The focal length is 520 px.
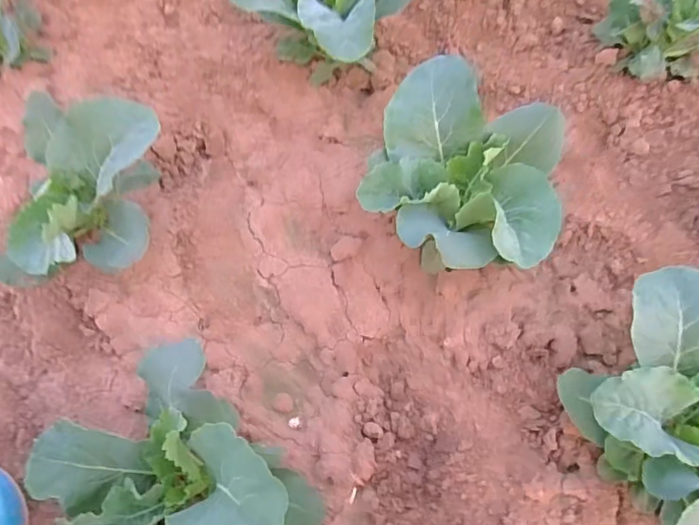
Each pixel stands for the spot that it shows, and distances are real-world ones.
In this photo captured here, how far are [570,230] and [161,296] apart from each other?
0.62 m

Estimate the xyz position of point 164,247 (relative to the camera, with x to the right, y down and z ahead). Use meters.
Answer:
(-0.279, -0.019, 0.770)

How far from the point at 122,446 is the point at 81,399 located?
0.523ft

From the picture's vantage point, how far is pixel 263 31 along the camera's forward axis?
1031 millimetres

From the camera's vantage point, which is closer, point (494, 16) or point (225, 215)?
point (225, 215)

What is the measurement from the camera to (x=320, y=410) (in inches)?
27.39

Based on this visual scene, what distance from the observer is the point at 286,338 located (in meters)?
0.74

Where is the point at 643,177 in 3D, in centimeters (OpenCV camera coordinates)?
(47.9, -13.4, 90.4)

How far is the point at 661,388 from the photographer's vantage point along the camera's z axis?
0.60 metres

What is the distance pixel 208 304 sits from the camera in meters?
0.75

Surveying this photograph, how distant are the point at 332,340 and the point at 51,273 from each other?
41.2 cm

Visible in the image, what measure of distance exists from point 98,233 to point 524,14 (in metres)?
0.89

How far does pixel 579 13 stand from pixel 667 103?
270mm

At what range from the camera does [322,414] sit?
2.267 ft

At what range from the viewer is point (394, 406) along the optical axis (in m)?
0.71

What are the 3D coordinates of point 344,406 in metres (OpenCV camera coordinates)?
(-0.009, 0.196, 0.693)

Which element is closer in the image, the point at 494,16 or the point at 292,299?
the point at 292,299

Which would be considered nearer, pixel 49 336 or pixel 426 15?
pixel 49 336

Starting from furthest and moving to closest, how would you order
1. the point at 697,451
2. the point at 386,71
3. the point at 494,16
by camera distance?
the point at 494,16 > the point at 386,71 > the point at 697,451

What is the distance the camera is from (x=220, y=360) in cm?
70.1

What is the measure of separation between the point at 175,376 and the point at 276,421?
19.9 cm

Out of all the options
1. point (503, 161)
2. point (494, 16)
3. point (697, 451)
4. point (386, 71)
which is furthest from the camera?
point (494, 16)

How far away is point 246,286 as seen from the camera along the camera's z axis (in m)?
0.79
